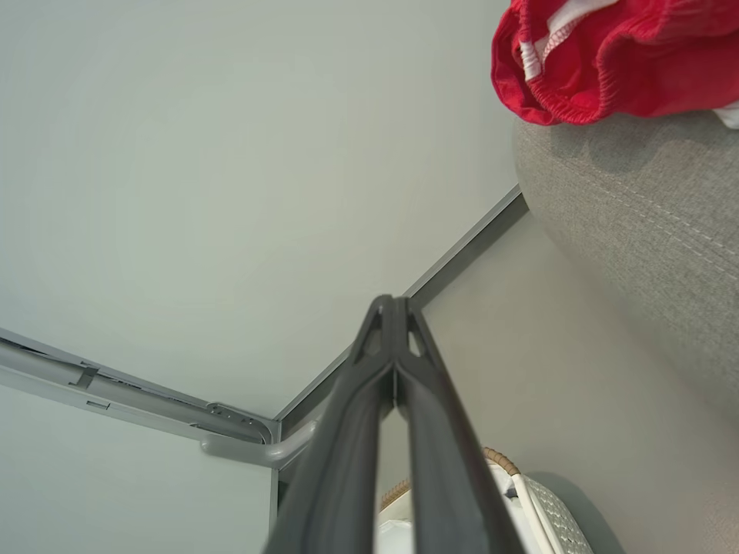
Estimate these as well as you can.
(1) Hey, which is nearer the camera, the point at (709, 197) or the point at (112, 415)?
(1) the point at (709, 197)
(2) the point at (112, 415)
Solution: 1
(2) Find the depth of the point at (225, 315).
(1) 743 millimetres
(2) 1482 millimetres
(3) 2954 millimetres
(4) 373 millimetres
Solution: 1
(3) Does the point at (641, 478) appear deeper in the image than the point at (304, 220)?
(1) No
(2) Yes
Solution: 1
(4) Report the point-to-point distance between the point at (709, 197) and the point at (304, 220).
(1) 336 millimetres
(2) 563 millimetres
(3) 200 millimetres
Solution: 2
(5) Work out how far the point at (96, 265) is from the camera's viewpoint.
(1) 1090 millimetres
(2) 645 millimetres
Solution: 2
(6) how far is the point at (641, 478) from the point at (489, 150) in real life
(1) 505 millimetres
(2) 798 millimetres
Solution: 1
